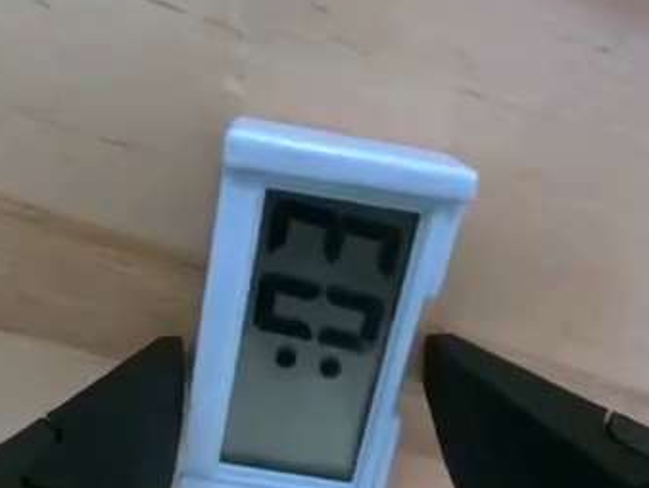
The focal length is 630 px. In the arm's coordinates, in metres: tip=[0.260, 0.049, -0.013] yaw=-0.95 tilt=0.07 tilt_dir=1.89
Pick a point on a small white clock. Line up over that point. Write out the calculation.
Small white clock: pixel (313, 333)
Spot straight below the gripper: (322, 370)
Offset right in the picture: about -0.002 m
Offset up in the picture: about 0.013 m
Picture right, in the arm's axes = (cos(yaw), sin(yaw)) = (cos(-0.95), sin(-0.95)) = (0.582, -0.813)
Picture up, in the arm's axes = (-sin(yaw), cos(yaw)) = (0.813, 0.582)
Move = offset right * picture right + offset up * picture up = -0.002 * (0.582, -0.813) + 0.013 * (0.813, 0.582) = (0.009, 0.009) m
Target = tip + move = (0.260, 0.049) + (0.009, 0.009) = (0.269, 0.058) m
Length of the move = sqrt(0.009^2 + 0.009^2) = 0.013 m
Lined up to begin with (within 0.02 m)? 0.013 < 0.02, so yes
